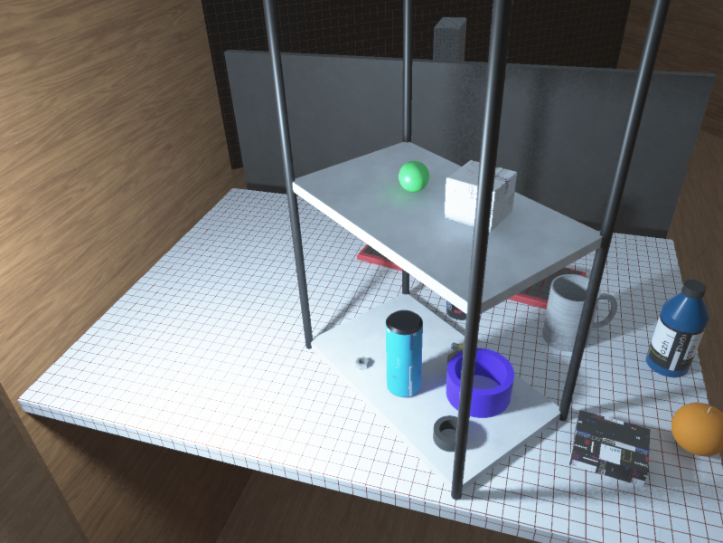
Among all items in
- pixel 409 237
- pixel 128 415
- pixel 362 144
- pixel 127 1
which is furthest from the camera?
pixel 362 144

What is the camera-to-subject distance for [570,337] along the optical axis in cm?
96.2

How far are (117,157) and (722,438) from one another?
1.06m

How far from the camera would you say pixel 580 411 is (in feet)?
2.75

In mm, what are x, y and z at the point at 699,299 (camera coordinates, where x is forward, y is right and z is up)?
(859, 493, -40)

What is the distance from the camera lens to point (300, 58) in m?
1.37

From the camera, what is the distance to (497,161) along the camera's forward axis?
4.500 ft

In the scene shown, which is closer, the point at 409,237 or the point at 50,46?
the point at 409,237

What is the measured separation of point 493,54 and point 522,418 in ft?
1.88

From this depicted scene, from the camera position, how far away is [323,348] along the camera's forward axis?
3.240ft

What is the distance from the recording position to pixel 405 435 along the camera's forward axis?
0.83 metres

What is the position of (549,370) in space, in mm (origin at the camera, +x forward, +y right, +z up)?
(948, 302, -159)

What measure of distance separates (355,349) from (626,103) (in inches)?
30.36

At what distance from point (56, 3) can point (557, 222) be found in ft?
2.66

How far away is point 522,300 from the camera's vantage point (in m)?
1.08

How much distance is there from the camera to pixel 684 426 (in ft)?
2.58

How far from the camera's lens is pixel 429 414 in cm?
86.4

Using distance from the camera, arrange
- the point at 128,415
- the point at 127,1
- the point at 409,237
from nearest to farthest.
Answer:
the point at 409,237 < the point at 128,415 < the point at 127,1

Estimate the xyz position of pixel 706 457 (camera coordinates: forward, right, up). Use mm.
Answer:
(804, 471, -254)

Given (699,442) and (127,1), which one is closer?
(699,442)

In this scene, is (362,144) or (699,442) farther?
(362,144)

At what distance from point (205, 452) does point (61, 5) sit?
720 mm

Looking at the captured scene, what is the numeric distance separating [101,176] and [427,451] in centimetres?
73.6
